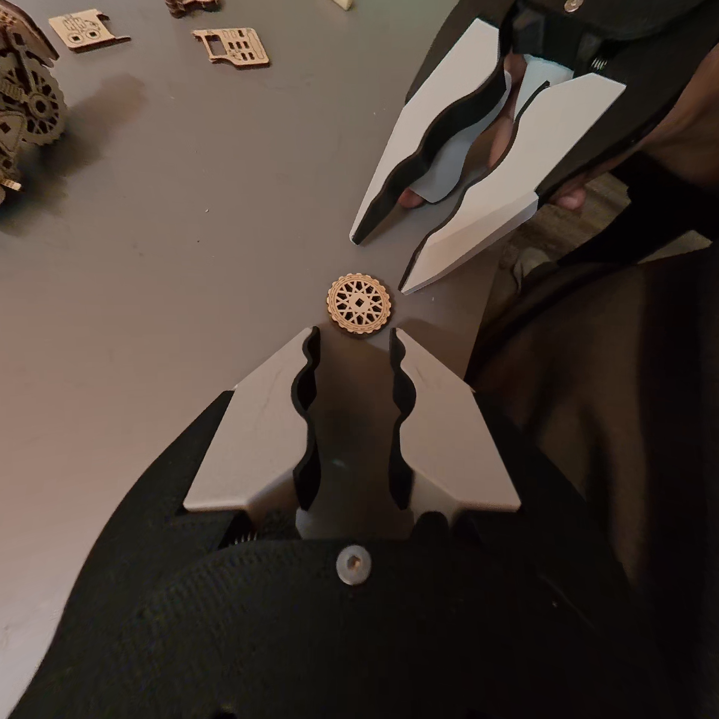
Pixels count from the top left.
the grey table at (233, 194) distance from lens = 17 centimeters.
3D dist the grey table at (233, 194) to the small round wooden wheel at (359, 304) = 9 centimeters.
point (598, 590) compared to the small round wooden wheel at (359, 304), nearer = Point (598, 590).
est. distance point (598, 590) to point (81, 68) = 30 centimeters.
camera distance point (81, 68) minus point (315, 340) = 4 centimeters.
